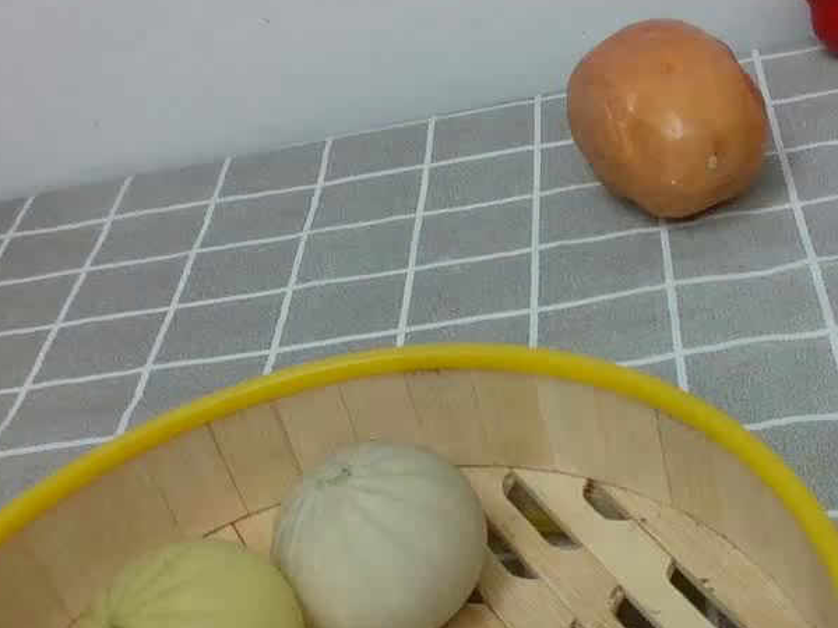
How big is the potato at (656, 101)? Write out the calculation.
Real size ≈ 7.3 cm
Opposite edges: (611, 36), (725, 200)
Size in pixels = √((725 - 611)² + (200 - 36)²) = 200 px
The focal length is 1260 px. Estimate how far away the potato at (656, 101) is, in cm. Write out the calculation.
Distance from the camera = focal length × real size / size in pixels = 1260 × 7.3 / 200 = 46.0 cm
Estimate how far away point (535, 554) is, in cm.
31.8
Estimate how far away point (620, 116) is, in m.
0.44
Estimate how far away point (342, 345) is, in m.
0.44
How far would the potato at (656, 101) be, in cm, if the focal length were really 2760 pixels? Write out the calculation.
Distance from the camera = focal length × real size / size in pixels = 2760 × 7.3 / 200 = 100.7 cm
